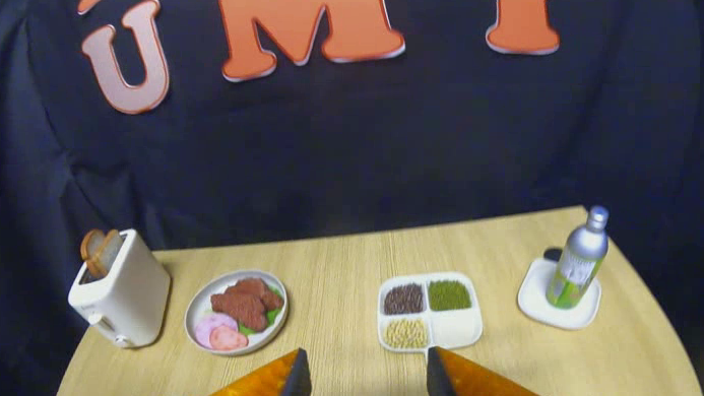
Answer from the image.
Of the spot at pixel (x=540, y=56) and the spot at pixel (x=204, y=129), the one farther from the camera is the spot at pixel (x=204, y=129).
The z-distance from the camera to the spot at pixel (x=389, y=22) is 501 mm.
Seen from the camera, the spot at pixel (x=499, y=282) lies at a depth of 505 mm.
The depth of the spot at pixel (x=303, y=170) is 702 mm.
